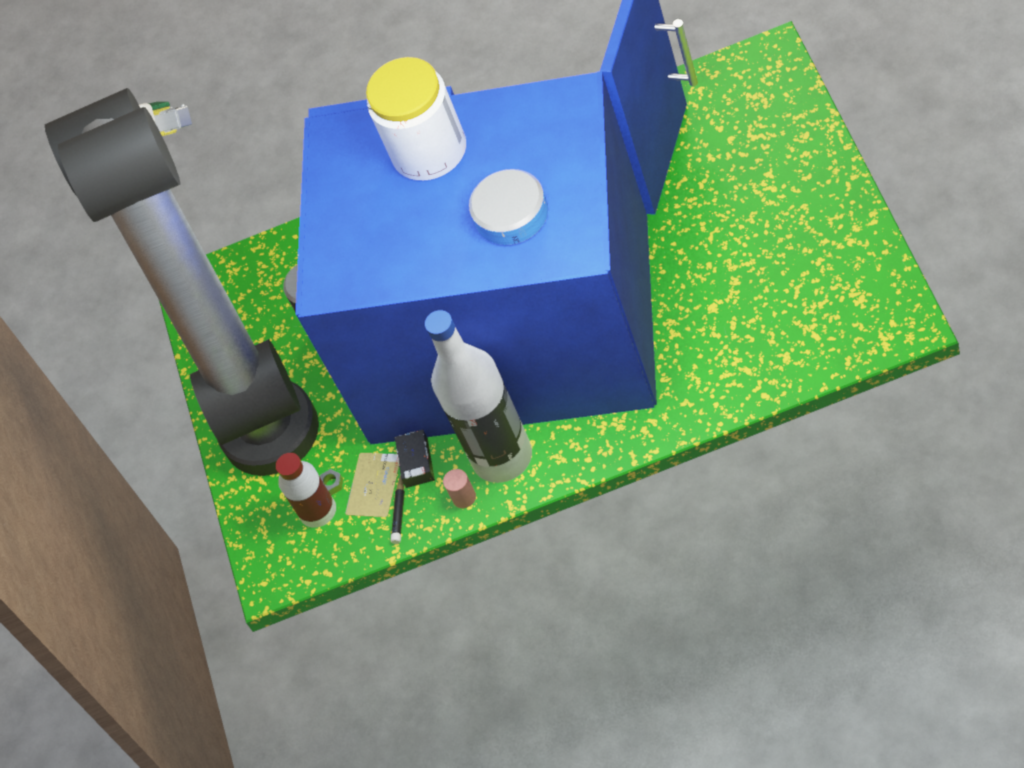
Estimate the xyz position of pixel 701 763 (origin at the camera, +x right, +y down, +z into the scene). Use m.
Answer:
(0.264, 0.530, 3.238)

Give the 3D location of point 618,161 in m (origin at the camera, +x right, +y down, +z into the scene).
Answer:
(0.125, -0.262, 2.733)

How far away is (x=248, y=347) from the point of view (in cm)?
274.9

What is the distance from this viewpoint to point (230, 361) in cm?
273.3

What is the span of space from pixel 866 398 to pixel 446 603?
2.295ft

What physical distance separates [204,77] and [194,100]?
5.1cm

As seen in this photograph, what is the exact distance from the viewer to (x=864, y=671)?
325.3 centimetres

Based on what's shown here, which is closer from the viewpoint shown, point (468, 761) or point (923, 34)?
point (468, 761)

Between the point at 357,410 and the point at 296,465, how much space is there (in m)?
0.112

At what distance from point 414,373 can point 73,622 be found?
527mm

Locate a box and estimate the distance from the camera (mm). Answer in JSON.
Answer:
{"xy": [414, 458], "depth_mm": 2799}

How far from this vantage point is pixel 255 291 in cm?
301.8

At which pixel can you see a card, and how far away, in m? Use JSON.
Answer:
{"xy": [373, 485], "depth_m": 2.821}

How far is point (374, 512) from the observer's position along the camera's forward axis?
2800 millimetres

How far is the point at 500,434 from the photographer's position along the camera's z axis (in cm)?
270.0

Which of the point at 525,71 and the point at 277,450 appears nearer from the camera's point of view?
the point at 277,450

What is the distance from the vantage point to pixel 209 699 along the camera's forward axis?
341.8 centimetres

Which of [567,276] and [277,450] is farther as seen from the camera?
[277,450]

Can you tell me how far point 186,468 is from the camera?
3698 millimetres
